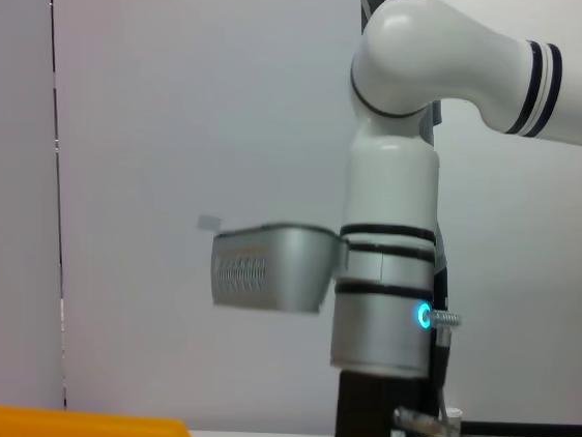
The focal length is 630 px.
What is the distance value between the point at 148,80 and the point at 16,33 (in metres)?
0.16

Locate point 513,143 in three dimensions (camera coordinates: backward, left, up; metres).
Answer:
(-2.434, -0.854, 0.289)

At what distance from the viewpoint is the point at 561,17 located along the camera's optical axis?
2314mm

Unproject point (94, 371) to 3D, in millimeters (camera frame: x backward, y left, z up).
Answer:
(-833, 257, -200)

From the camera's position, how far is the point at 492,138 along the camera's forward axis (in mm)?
2441

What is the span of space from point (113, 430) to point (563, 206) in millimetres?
2291

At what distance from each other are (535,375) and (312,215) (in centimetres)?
204.2

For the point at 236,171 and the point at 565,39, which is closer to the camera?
the point at 236,171

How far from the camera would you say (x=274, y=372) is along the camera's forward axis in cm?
80.7

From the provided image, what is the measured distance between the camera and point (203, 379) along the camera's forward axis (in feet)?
2.68

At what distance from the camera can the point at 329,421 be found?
802mm

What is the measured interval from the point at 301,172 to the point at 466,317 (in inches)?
74.76

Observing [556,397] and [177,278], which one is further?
[556,397]

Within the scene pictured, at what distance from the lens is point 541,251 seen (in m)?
2.45

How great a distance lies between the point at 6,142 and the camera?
71.1 cm

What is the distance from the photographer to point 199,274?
0.81 meters

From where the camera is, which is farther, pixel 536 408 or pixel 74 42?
pixel 536 408

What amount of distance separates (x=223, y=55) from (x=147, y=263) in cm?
28.4

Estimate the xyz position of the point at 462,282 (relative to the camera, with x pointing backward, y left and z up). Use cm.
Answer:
(-249.4, -67.7, -25.2)

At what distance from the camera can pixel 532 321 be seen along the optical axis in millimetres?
2478

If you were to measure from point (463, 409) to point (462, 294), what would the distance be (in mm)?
467
